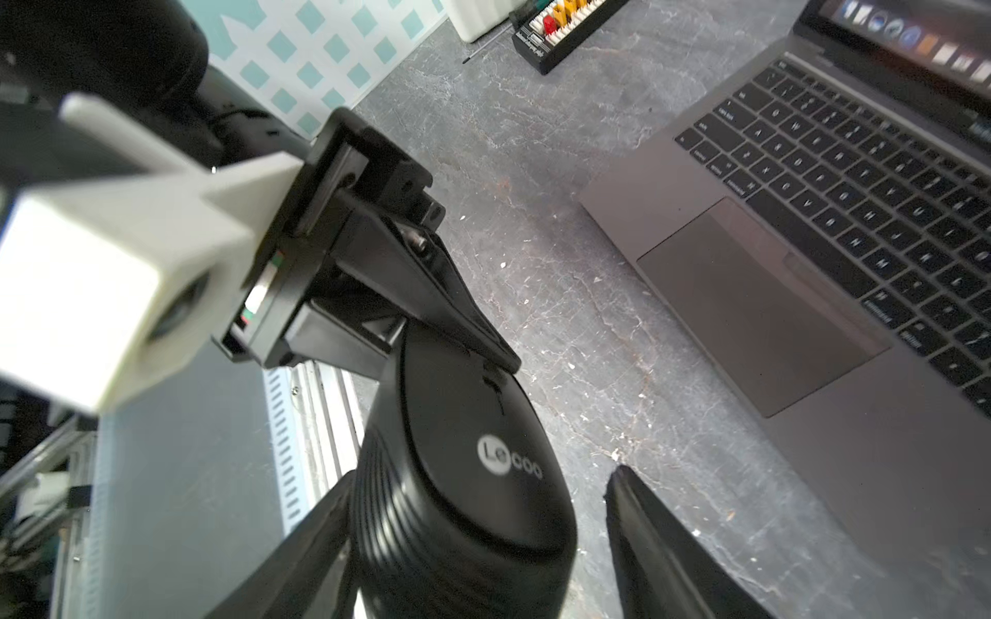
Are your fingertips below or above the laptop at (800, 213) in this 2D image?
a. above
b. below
b
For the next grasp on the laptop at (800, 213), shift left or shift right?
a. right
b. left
a
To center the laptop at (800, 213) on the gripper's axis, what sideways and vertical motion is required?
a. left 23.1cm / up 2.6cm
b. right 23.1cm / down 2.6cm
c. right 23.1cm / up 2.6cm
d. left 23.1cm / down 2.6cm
c
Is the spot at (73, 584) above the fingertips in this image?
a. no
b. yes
a
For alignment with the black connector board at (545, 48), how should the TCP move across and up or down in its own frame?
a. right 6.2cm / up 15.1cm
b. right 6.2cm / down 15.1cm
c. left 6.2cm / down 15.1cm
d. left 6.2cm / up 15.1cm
a
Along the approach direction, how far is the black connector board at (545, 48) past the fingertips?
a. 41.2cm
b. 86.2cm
a
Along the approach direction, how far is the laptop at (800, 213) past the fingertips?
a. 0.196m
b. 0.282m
a
